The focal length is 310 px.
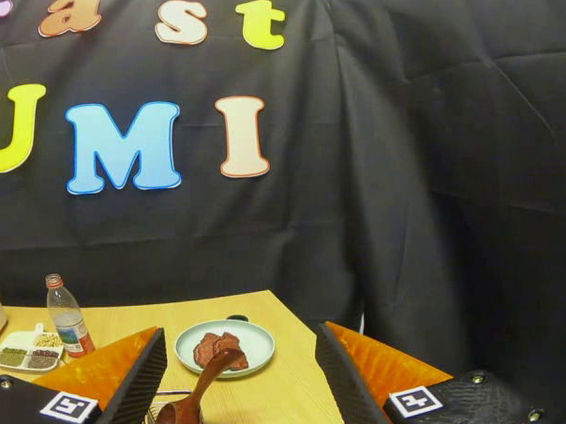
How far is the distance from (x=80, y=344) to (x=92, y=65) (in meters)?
0.902

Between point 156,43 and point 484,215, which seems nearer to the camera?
point 484,215

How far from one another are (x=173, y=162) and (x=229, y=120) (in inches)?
9.41

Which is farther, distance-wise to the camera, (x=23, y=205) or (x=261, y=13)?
(x=261, y=13)

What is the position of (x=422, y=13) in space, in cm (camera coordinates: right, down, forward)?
(52.6, -76.1, 74.0)

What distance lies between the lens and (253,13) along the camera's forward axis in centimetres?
93.7

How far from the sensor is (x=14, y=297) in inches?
25.27

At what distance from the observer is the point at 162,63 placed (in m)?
0.812

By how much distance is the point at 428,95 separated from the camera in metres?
0.795

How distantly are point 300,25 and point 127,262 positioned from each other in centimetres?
120.5

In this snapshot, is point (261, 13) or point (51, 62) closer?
point (51, 62)

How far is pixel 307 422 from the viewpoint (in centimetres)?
35.6

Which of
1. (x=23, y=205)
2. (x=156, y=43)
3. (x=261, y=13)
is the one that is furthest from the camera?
(x=261, y=13)

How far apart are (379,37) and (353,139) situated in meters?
0.477

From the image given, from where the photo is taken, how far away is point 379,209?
924 mm

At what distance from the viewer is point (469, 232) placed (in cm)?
71.9

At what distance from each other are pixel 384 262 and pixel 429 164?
14.42 inches

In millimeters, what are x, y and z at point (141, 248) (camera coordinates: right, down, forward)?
(-424, 129, 831)

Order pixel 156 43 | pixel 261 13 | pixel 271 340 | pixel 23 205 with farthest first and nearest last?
pixel 261 13, pixel 156 43, pixel 23 205, pixel 271 340

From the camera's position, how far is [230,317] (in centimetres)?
70.2

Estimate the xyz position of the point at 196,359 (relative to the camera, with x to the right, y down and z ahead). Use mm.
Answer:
(-153, 324, 494)

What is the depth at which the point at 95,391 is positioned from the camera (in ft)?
0.228

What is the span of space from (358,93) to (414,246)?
62.9 centimetres
